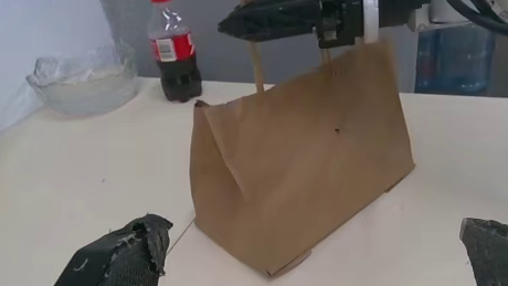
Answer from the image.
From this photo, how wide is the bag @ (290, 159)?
Approximately 0.131 metres.

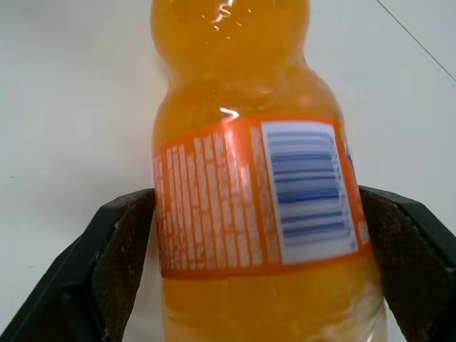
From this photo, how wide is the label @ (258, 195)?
Approximately 0.039 metres.

